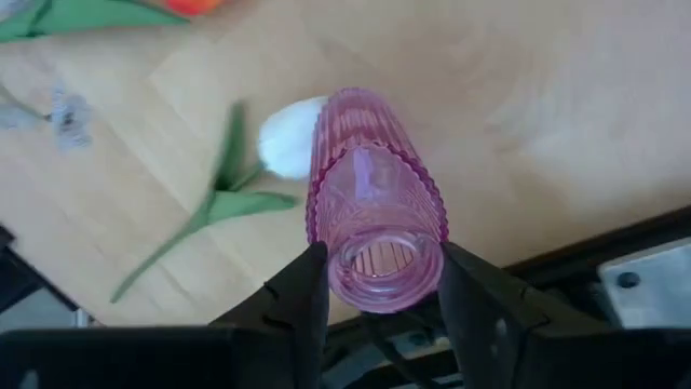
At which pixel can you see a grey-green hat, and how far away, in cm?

No grey-green hat in view.

distance from camera to point (570, 267)? (Unit: cm) Number only.

18.9

